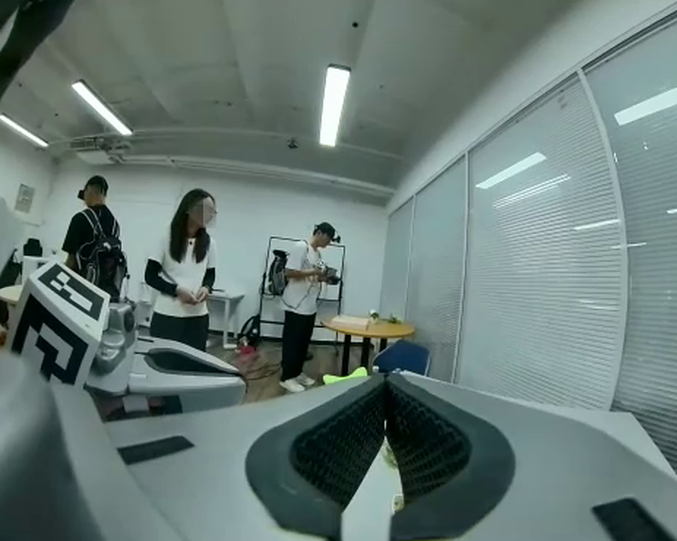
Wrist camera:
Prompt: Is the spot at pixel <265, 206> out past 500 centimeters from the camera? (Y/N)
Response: N

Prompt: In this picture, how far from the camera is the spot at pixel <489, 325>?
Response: 117 centimeters

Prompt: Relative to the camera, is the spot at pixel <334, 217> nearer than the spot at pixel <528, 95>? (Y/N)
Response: N

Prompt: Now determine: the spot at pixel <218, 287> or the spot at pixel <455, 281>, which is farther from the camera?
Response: The spot at pixel <218, 287>

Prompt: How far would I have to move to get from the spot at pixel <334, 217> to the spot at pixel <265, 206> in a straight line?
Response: 111 centimeters

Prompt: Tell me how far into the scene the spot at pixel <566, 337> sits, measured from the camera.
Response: 64 centimeters

